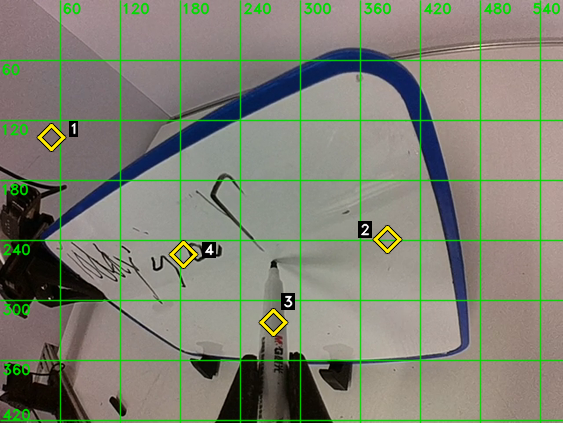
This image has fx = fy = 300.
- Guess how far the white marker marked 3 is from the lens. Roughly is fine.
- approximately 105mm
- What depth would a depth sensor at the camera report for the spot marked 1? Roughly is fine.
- approximately 612mm
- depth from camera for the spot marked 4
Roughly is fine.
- approximately 159mm
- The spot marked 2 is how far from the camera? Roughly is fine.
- approximately 114mm
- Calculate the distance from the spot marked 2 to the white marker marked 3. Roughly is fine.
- approximately 55mm
